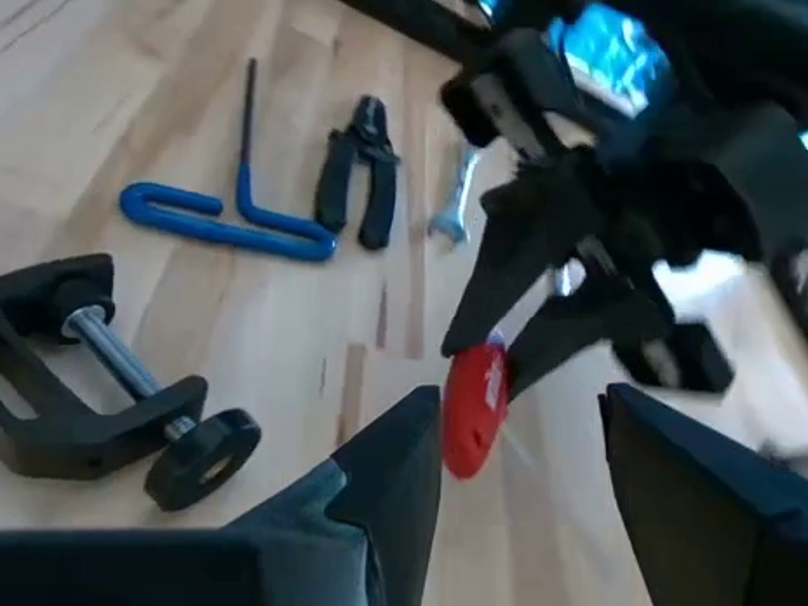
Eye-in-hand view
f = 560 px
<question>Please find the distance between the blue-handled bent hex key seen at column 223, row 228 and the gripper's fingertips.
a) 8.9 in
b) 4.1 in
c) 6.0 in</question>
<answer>a) 8.9 in</answer>
